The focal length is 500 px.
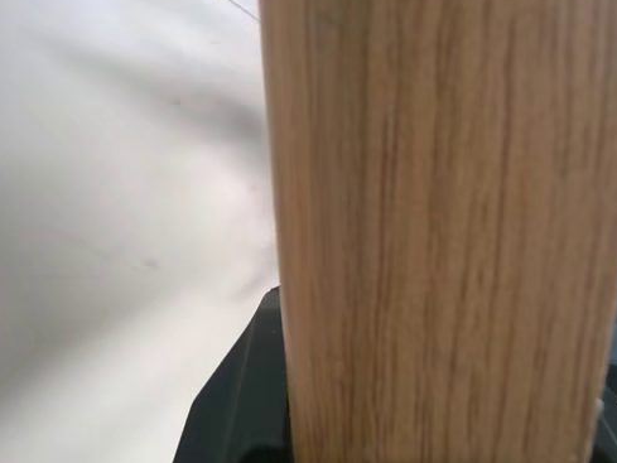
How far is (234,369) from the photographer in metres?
0.069

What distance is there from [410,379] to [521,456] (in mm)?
16

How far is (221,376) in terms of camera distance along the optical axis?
6.9 centimetres

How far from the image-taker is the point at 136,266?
232 mm

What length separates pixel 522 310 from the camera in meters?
0.053

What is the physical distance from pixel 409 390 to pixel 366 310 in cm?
1.0

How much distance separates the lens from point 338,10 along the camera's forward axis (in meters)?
0.051

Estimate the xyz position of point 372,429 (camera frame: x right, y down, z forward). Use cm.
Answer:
(0.7, 2.2, 5.5)

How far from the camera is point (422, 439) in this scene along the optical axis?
5.5 cm

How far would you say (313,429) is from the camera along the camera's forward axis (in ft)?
0.183

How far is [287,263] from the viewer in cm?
5.6

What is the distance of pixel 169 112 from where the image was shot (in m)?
0.293

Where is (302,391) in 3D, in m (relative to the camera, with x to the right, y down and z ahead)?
(-0.001, 0.018, 0.056)

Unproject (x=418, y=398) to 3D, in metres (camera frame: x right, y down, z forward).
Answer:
(0.012, 0.019, 0.054)
